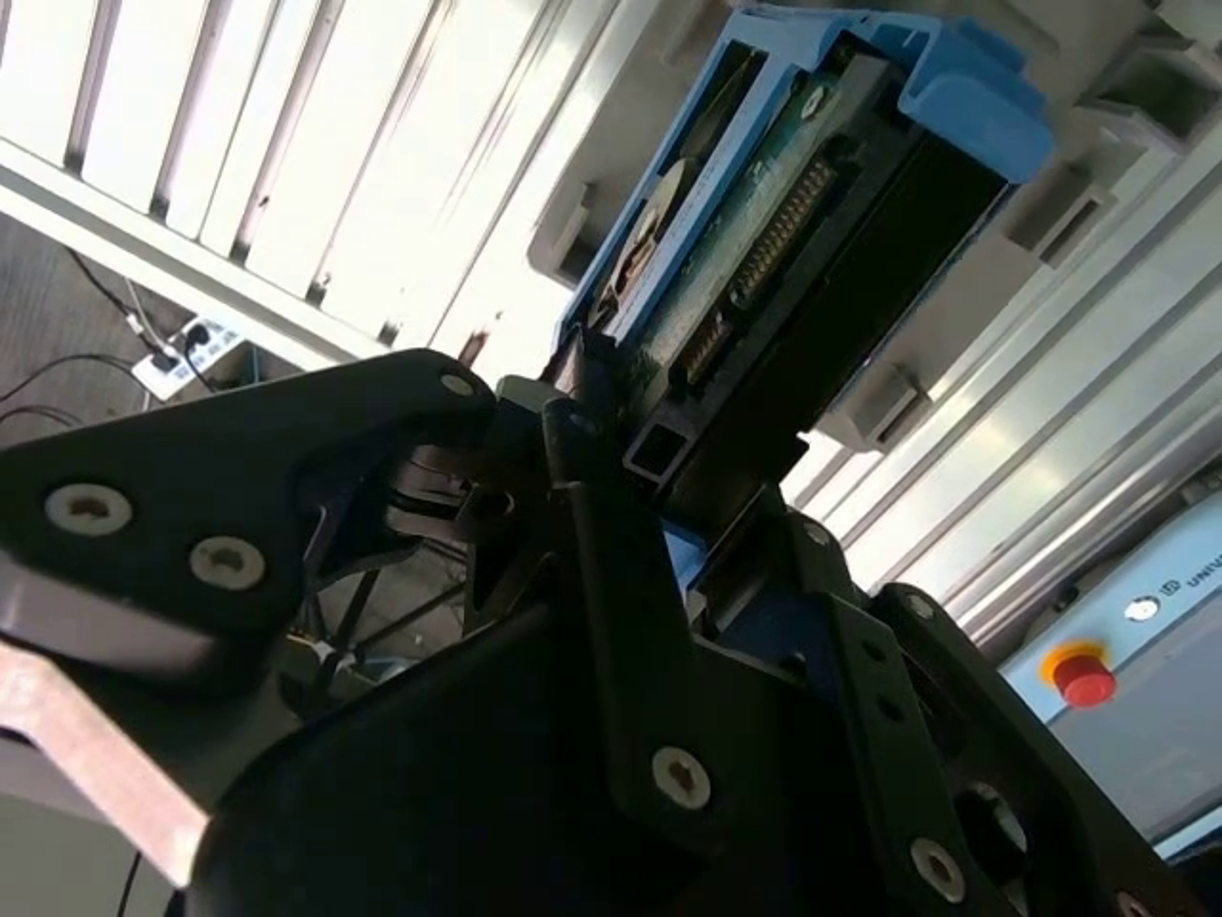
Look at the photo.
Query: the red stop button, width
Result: 2.8 centimetres
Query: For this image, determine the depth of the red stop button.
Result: 41.5 centimetres
